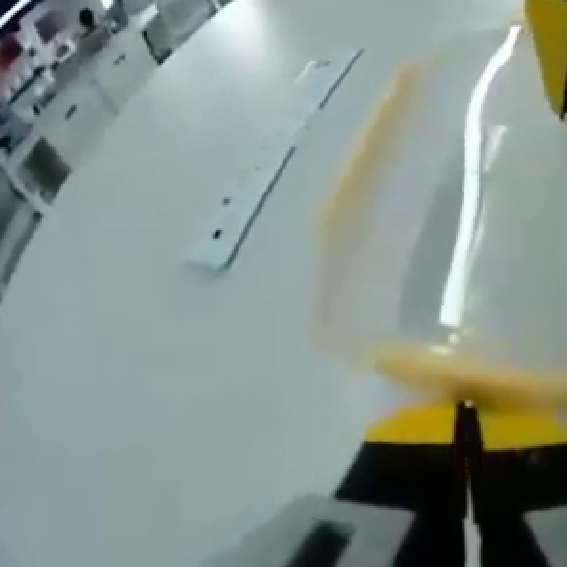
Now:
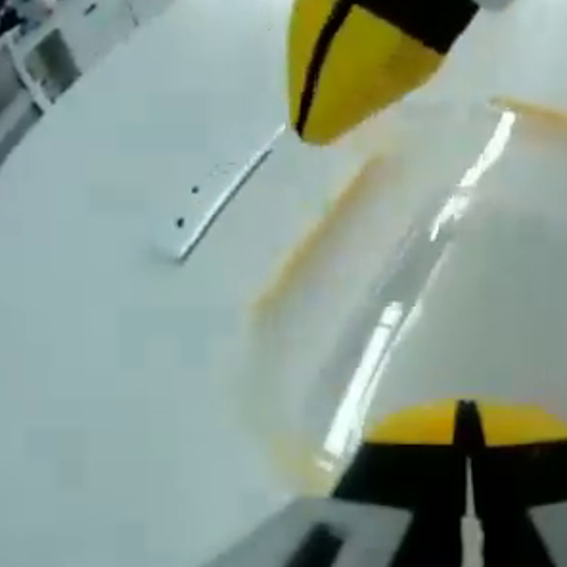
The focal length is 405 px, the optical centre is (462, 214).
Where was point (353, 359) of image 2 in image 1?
[431, 294]
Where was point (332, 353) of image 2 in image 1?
[408, 295]
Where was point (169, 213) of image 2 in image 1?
[203, 231]
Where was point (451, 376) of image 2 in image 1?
[536, 279]
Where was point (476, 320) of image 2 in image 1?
[542, 224]
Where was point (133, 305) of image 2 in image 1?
[182, 324]
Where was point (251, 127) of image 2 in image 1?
[263, 139]
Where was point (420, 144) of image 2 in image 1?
[438, 102]
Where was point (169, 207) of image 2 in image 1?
[202, 226]
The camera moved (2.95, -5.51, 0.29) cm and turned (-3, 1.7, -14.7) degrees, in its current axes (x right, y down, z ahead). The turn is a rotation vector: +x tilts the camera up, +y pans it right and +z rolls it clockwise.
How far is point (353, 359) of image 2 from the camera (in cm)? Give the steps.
Match in image 1: (431, 294)
Lens distortion: too large to triangulate
Depth ≈ 20.8 cm
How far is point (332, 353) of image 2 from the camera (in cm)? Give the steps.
Match in image 1: (408, 295)
Lens distortion: too large to triangulate
Depth ≈ 20.9 cm
